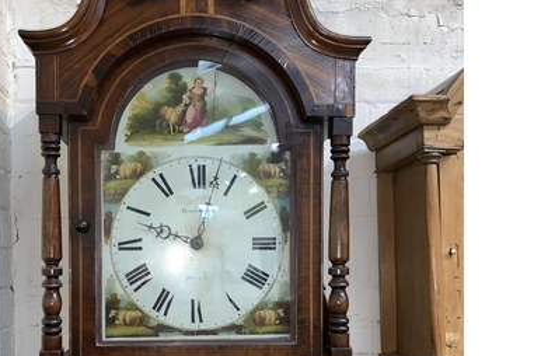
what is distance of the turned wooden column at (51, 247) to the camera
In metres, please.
Estimated at 1.450m.
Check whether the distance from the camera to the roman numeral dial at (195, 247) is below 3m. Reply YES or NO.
YES
